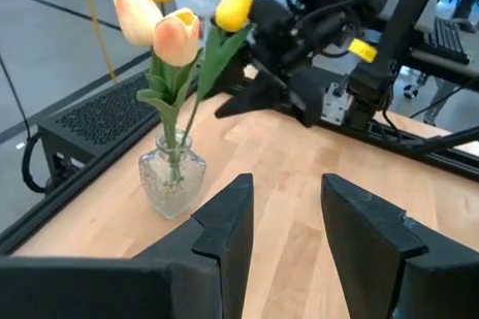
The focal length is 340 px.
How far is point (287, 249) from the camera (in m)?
0.480
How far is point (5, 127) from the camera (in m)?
1.788
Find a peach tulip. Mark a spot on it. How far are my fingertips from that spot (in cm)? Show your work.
Where the fingertips would meet: pixel (288, 195), depth: about 11.0 cm
Peach tulip: pixel (178, 28), depth: about 22.5 cm
Forward = object depth - fingertip depth = 22.5 - 11.0 = 11.5 cm
Right of the fingertips: about -6.4 cm
Down from the fingertips: about -9.2 cm
Straight-line distance = sqrt(forward^2 + right^2 + down^2) = sqrt(11.5^2 + (-6.4)^2 + (-9.2)^2) = 16.1 cm
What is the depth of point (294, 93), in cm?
37.8
